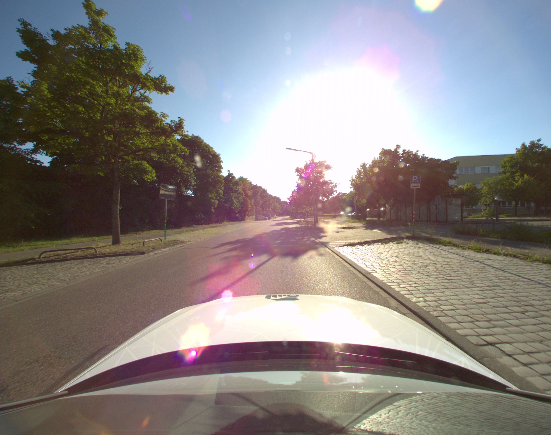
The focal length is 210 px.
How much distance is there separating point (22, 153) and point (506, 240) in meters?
24.6

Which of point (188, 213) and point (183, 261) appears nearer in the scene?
point (183, 261)

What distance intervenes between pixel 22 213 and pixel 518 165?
213 ft

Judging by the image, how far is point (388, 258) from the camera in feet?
21.8

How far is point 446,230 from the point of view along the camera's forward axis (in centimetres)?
1249

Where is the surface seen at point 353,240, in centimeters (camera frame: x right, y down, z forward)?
(399, 127, 1112)

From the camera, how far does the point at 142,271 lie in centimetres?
617

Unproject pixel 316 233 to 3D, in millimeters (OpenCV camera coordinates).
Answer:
(2859, 1341, 15850)

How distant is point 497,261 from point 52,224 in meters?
23.5

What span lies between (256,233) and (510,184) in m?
47.3

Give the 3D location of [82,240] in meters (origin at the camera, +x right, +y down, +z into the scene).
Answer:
(-12.56, 1.53, 13.17)

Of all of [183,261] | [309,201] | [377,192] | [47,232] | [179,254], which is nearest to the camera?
[183,261]

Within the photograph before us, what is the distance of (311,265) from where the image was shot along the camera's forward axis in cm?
616

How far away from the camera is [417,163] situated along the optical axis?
69.0ft

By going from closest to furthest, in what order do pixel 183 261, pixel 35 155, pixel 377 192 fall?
pixel 183 261 → pixel 35 155 → pixel 377 192

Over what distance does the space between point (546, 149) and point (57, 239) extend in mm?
70925

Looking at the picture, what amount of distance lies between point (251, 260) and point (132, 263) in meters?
4.45

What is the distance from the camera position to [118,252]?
28.4ft

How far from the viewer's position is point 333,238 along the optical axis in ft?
41.4

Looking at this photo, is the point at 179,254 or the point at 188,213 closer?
the point at 179,254

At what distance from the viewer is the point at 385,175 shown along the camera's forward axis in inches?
1029

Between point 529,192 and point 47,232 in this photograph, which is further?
point 529,192

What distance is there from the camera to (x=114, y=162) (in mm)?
9845
